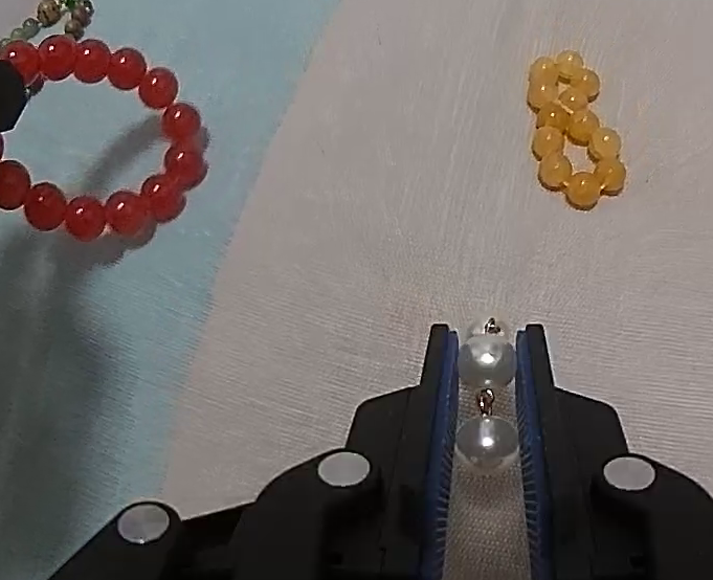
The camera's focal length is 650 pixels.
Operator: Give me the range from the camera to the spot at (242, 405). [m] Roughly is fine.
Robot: Around 0.17 metres.
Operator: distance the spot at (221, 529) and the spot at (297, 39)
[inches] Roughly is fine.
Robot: I'd say 7 inches.
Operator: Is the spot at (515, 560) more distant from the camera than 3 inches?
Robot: yes
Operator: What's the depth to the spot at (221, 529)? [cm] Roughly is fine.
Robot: Depth: 8 centimetres.
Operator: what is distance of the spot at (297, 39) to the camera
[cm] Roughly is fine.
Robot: About 23 centimetres.
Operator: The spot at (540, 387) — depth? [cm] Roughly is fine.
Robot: Around 10 centimetres.
